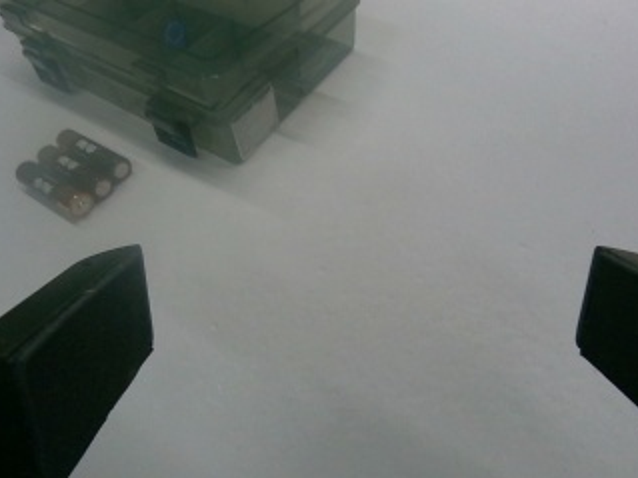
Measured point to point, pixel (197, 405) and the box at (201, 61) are 15.4 cm apart.
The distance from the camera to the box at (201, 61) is 20.5 cm.
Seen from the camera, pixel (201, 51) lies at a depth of 24.3 cm.
